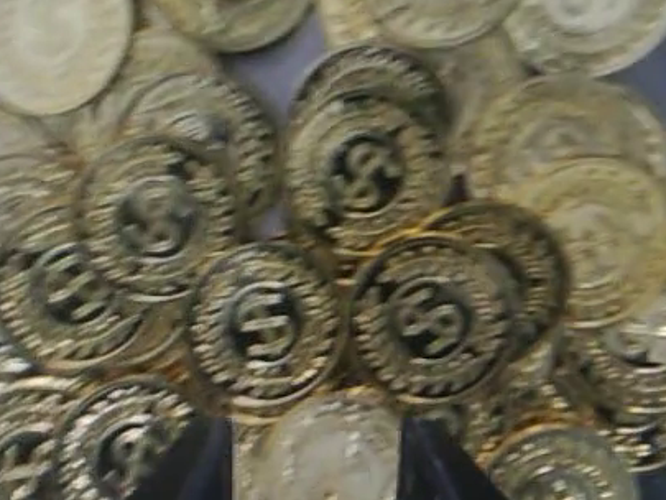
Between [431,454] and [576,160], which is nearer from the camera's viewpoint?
[431,454]

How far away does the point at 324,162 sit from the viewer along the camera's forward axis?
0.163 metres

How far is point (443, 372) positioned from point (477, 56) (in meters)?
0.063

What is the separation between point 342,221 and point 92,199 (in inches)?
2.00

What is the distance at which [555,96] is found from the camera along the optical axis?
160 mm

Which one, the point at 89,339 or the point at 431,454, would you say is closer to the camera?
the point at 431,454

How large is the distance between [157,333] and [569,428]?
86 millimetres

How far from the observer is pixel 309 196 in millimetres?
164

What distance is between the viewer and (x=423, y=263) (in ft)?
0.533

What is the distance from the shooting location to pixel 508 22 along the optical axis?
159 mm

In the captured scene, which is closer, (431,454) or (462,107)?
(431,454)

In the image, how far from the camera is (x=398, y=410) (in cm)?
16.5

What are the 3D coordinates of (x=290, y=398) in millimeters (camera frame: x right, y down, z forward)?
(-9, 31, 166)

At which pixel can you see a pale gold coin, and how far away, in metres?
(336, 474), 0.167 metres

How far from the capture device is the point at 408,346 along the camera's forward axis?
0.537 ft

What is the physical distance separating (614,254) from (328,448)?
69 mm

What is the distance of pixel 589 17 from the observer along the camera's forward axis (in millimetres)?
158

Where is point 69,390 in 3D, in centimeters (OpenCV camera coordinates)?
(-5.4, 2.9, 16.6)
